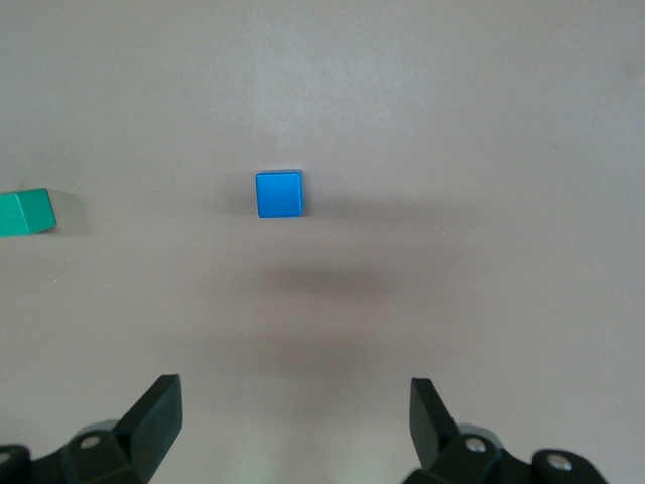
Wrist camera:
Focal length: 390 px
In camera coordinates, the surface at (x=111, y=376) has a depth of 21.9 in.
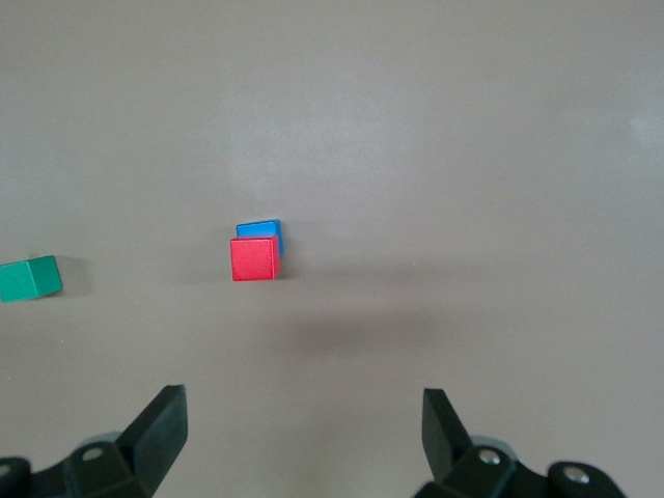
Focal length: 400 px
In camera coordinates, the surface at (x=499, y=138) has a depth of 21.3 in.
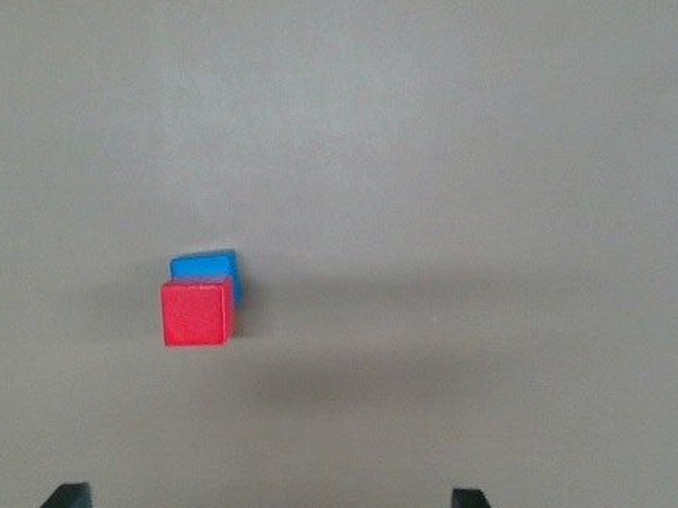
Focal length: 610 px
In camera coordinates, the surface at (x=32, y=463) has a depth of 22.8 in.
